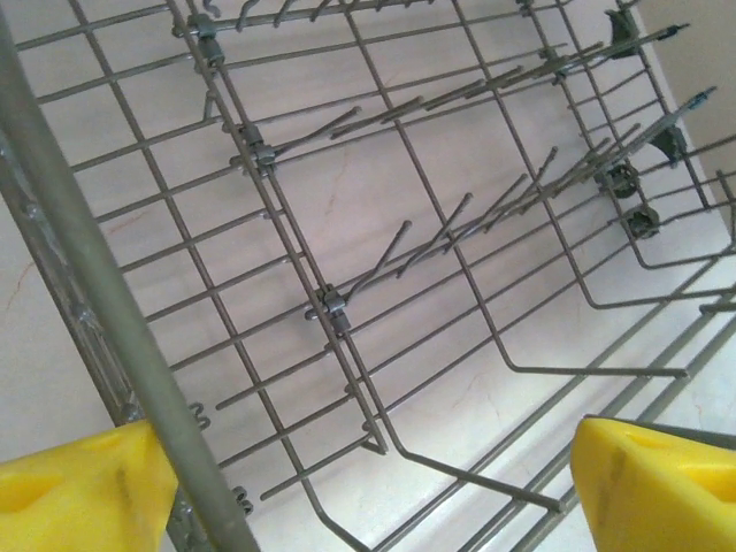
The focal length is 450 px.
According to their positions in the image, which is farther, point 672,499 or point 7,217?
point 7,217

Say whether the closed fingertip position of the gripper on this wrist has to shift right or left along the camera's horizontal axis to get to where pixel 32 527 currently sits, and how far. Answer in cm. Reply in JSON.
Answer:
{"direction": "left", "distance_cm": 4.4}

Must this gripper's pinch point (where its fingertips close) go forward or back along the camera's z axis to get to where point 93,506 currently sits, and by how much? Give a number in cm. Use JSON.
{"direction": "back", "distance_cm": 2.6}

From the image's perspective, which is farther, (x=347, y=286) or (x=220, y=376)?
(x=347, y=286)

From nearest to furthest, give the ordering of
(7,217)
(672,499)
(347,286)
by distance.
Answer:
1. (672,499)
2. (7,217)
3. (347,286)

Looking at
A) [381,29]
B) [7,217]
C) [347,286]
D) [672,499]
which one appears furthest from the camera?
[381,29]

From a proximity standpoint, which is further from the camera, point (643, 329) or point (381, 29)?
point (643, 329)

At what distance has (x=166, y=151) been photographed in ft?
0.930

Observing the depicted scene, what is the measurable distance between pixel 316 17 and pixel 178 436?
1.093 ft

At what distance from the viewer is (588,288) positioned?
1.426 ft

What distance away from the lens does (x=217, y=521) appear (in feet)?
0.245

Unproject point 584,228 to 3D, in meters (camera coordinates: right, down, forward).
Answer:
(0.215, -0.047, 0.447)

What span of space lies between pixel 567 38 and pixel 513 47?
0.240ft

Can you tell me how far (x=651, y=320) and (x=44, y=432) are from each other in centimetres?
52.0

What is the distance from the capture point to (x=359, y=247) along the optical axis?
326mm

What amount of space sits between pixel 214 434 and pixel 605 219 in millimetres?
419

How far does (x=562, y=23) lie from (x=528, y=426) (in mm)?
388

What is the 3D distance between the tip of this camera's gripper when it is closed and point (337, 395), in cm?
21.9

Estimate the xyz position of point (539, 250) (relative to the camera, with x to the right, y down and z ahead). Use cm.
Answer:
(15.7, -2.3, 41.5)

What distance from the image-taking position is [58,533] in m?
0.060

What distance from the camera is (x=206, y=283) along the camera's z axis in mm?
270

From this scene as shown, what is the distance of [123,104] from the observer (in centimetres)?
26.7

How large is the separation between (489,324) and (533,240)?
101mm

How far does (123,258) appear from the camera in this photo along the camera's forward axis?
263mm

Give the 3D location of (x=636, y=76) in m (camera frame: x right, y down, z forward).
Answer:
(0.310, -0.231, 0.519)

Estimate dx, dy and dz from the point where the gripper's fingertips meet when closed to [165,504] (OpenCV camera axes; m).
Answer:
(-0.042, 0.011, -0.004)

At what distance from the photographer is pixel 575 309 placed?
42.1 cm
